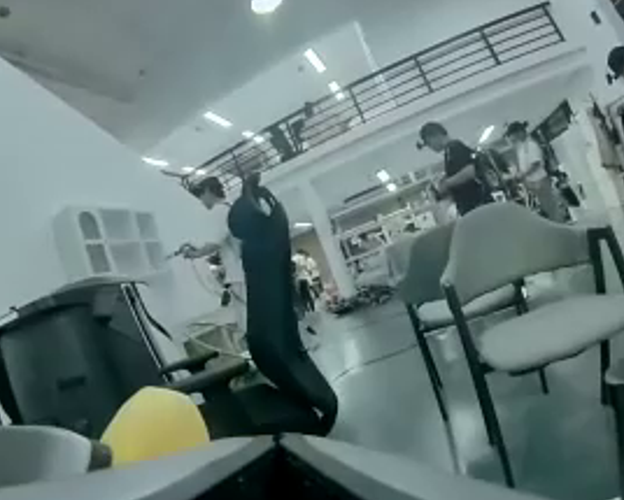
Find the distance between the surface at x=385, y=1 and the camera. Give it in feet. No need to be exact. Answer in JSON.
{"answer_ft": 18}
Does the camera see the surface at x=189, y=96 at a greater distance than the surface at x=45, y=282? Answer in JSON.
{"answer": true}
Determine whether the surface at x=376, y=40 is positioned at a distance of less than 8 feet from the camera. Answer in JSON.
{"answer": false}
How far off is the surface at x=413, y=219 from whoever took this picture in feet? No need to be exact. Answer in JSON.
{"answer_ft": 18}
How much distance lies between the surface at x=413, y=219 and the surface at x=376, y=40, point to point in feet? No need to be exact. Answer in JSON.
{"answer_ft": 11}
